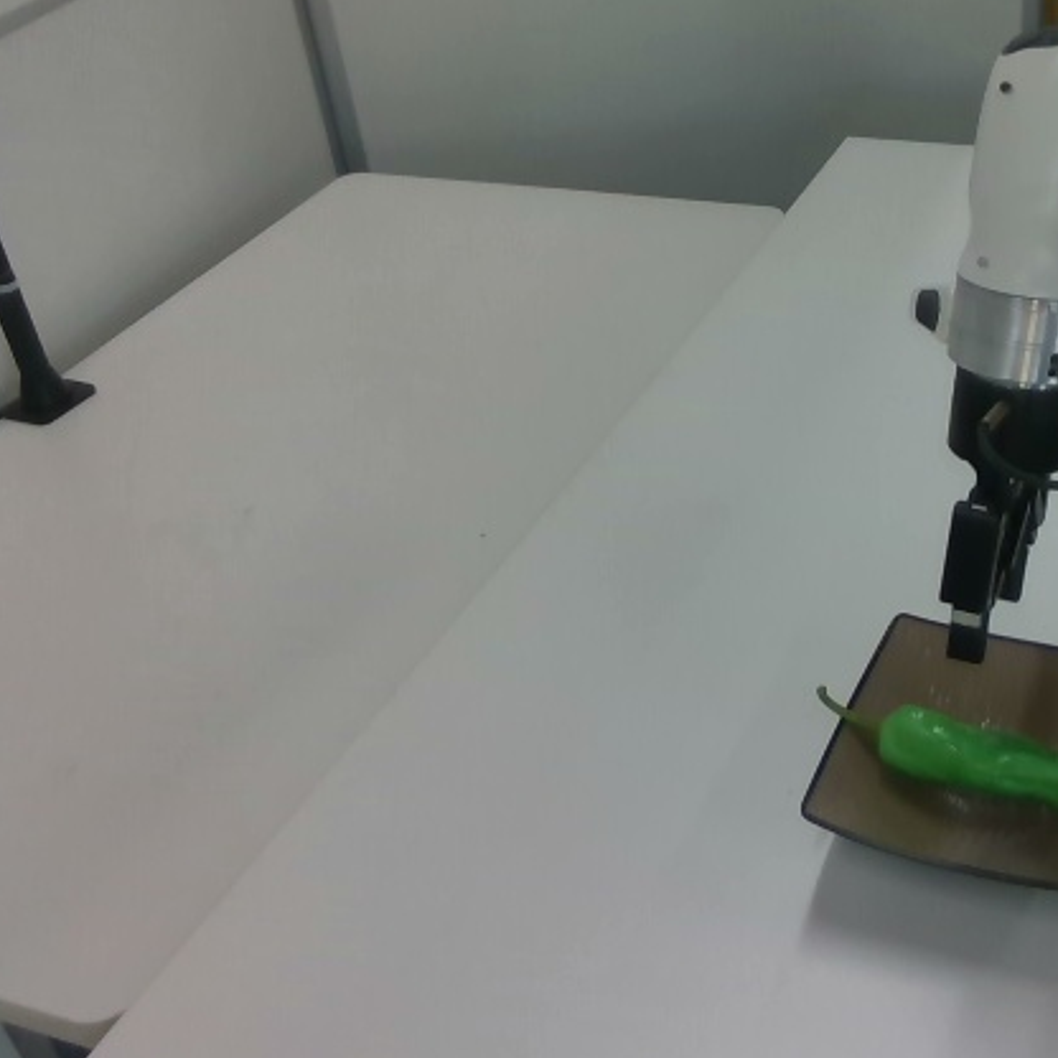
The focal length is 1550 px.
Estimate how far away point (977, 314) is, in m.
0.826
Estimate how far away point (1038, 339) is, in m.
0.815
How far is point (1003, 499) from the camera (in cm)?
86.1
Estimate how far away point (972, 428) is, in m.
0.858
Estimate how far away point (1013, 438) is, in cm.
84.8
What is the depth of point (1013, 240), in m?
0.802
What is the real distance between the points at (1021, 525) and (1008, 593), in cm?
10.5
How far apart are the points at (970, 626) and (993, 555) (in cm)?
5.5
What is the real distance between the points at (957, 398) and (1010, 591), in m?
0.159
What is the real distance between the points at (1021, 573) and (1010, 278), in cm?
22.4
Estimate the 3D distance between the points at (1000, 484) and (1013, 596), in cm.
13.3
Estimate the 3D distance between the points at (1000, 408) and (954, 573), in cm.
9.4
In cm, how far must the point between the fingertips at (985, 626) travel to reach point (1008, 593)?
4.4
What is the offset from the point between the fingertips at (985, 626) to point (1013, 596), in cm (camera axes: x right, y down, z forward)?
2.2, -1.8, 3.4
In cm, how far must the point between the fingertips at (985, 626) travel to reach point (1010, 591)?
4.4
